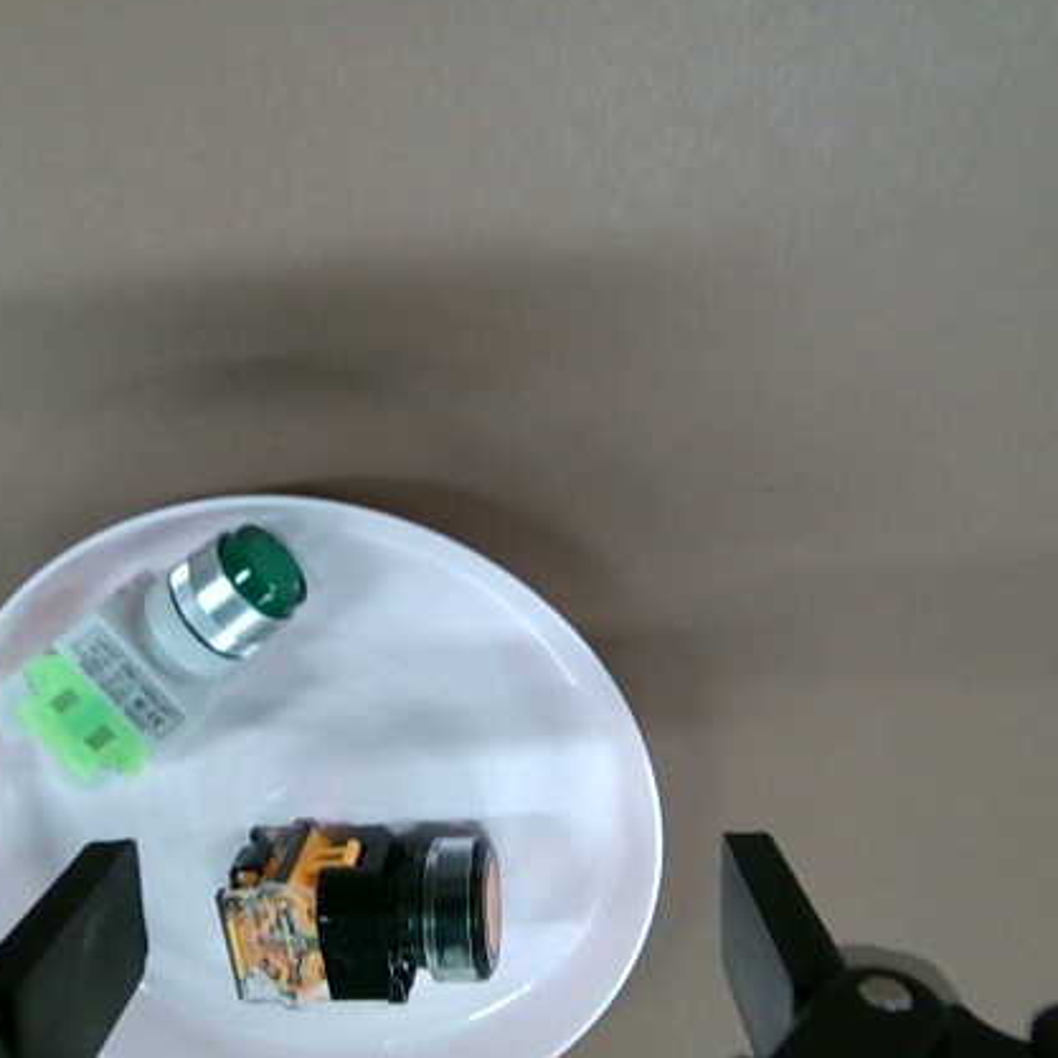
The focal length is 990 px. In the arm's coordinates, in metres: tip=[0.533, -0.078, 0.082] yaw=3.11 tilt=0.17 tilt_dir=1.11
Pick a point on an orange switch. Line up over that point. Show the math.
Orange switch: pixel (361, 909)
Where the gripper would land: (472, 643)
Offset right in the picture ≈ -0.026 m
Offset up in the picture ≈ -0.060 m
Picture right, in the arm's axes = (cos(yaw), sin(yaw)) = (cos(3.11), sin(3.11)) = (-1.000, 0.032)
Picture up, in the arm's axes = (-sin(yaw), cos(yaw)) = (-0.032, -1.000)
Move = offset right * picture right + offset up * picture up = -0.026 * (-1.000, 0.032) + (-0.060) * (-0.032, -1.000) = (0.028, 0.059) m
Target = tip + move = (0.533, -0.078) + (0.028, 0.059) = (0.561, -0.019) m
Distance to move = sqrt(0.028^2 + 0.059^2) = 0.065 m
Lined up before moving (within 0.02 m)? 0.065 >= 0.02, so no
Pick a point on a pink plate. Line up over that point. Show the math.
Pink plate: pixel (567, 645)
Where the gripper would land: (472, 643)
Offset right in the picture ≈ 0.023 m
Offset up in the picture ≈ 0.004 m
Picture right, in the arm's axes = (cos(yaw), sin(yaw)) = (cos(3.11), sin(3.11)) = (-1.000, 0.032)
Picture up, in the arm's axes = (-sin(yaw), cos(yaw)) = (-0.032, -1.000)
Move = offset right * picture right + offset up * picture up = 0.023 * (-1.000, 0.032) + 0.004 * (-0.032, -1.000) = (-0.023, -0.003) m
Target = tip + move = (0.533, -0.078) + (-0.023, -0.003) = (0.510, -0.081) m
Distance to move = sqrt((-0.023)^2 + (-0.003)^2) = 0.023 m
Lined up before moving (within 0.02 m)? 0.023 >= 0.02, so no
